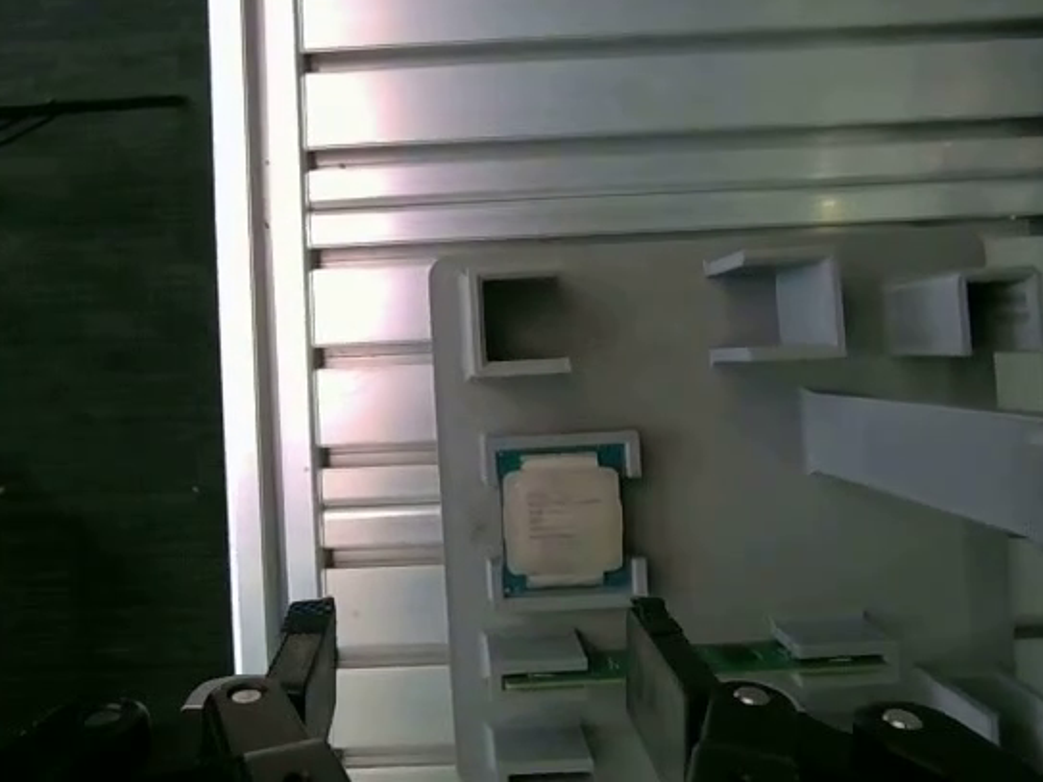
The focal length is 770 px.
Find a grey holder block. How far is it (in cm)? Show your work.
Position in the image: (986, 310)
Endpoints: (962, 271), (969, 353)
Size in pixels = sqrt((969 - 962)^2 + (353 - 271)^2) = 82 px
Real size ≈ 2.8 cm
Distance from the camera = focal length * real size / size in pixels = 770 * 2.8 / 82 = 26.3 cm
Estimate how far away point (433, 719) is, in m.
0.299
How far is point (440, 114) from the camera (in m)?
0.307
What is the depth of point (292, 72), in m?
0.308
